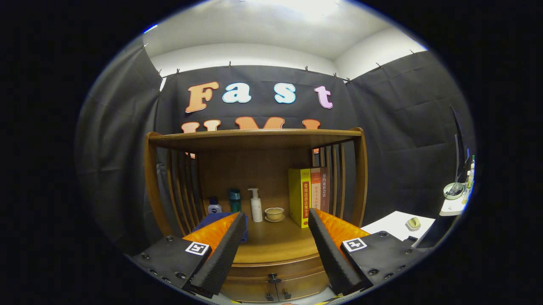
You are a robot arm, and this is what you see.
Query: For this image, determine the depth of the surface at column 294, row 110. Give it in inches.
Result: 50.9 inches
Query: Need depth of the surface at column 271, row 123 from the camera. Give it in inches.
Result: 47.1 inches
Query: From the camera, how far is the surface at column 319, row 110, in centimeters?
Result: 139.3 centimeters
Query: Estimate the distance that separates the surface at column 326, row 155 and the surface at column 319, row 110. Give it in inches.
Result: 40.3 inches
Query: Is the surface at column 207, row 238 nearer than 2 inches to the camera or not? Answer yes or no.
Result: No
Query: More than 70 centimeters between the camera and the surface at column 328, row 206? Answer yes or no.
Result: No
